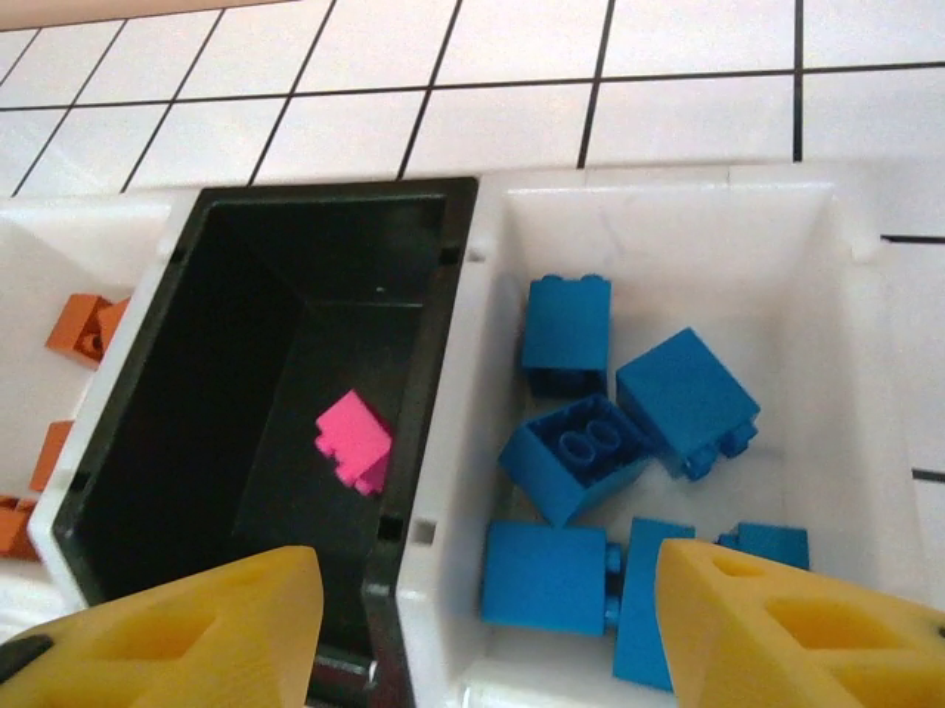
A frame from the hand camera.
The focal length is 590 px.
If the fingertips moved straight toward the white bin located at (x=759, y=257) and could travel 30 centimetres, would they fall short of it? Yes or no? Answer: no
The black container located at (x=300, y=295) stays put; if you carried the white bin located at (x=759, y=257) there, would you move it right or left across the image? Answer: left
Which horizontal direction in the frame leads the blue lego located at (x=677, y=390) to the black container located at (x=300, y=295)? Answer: left
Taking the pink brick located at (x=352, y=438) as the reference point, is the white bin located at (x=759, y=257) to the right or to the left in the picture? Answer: right
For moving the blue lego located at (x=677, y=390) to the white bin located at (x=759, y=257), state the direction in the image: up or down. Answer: up
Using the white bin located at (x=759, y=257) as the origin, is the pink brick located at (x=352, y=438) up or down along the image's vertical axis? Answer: down
